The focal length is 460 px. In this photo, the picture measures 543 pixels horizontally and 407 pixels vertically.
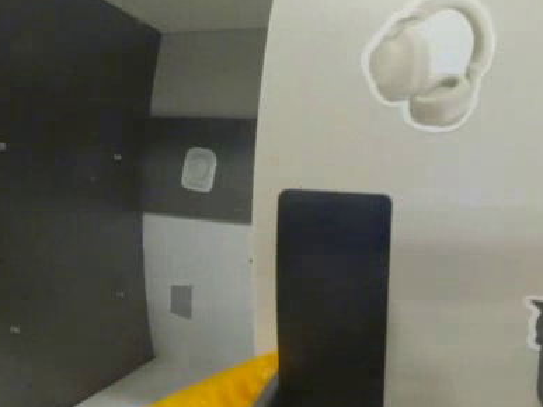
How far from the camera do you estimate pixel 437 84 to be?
5.32 inches

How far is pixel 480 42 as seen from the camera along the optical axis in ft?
0.42

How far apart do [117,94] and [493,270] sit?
426mm

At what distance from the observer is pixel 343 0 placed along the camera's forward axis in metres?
0.14

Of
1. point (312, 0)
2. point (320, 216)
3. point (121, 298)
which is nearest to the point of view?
point (320, 216)

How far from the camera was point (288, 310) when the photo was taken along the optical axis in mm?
126

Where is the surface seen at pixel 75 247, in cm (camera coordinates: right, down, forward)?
(-19.7, 5.1, 41.3)

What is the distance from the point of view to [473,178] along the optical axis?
132 millimetres

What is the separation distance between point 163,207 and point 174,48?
204 mm

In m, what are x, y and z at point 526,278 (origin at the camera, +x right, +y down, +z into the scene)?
(0.082, 0.030, 0.128)

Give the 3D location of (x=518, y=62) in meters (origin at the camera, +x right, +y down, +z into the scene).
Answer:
(0.080, -0.054, 0.125)

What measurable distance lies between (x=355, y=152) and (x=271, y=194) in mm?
33

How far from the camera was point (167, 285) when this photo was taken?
0.53m

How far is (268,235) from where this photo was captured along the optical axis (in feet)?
0.51

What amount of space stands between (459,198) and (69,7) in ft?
1.26

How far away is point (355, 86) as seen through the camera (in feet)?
0.47

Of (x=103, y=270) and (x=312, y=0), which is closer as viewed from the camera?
(x=312, y=0)

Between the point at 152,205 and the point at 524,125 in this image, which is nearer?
the point at 524,125

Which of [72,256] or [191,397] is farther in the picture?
[72,256]

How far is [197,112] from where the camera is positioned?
493 millimetres

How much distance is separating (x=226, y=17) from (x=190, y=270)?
1.034 feet

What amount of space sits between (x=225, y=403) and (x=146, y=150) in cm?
42.8

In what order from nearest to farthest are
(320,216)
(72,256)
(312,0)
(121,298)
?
(320,216) < (312,0) < (72,256) < (121,298)
